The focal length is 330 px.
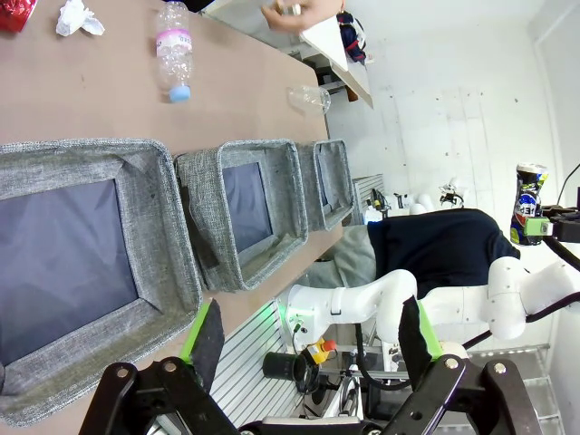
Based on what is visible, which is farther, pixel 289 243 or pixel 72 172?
pixel 289 243

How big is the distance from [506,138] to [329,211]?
292.0 cm

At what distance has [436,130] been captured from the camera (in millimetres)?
3176

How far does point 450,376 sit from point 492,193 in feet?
11.914

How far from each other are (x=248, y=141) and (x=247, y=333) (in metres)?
0.541

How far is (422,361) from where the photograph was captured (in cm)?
10.5

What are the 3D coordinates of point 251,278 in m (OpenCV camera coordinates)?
(-0.066, 0.088, 0.516)

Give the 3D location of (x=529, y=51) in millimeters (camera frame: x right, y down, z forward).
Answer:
(2496, -1815, 2466)

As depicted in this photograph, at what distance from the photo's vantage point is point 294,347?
3.318ft

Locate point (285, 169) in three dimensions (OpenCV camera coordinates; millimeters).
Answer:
(-17, -114, 695)

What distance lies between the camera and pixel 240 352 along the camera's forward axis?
80.0 cm

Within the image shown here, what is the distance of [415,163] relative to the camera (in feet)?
11.027

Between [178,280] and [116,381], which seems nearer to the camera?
[116,381]

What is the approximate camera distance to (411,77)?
10.339 feet

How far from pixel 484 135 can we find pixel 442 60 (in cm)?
91.4

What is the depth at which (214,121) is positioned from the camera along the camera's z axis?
56.6 centimetres

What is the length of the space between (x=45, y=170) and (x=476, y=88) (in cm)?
365.5

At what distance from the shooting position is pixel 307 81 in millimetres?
1003

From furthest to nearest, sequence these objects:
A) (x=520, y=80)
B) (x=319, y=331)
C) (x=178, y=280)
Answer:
(x=520, y=80) → (x=319, y=331) → (x=178, y=280)

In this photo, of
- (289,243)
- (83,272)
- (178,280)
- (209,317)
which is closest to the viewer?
(209,317)

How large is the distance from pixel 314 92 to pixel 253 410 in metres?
0.986

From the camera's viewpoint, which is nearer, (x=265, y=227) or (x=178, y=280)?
(x=178, y=280)

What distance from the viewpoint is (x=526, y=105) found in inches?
104.87
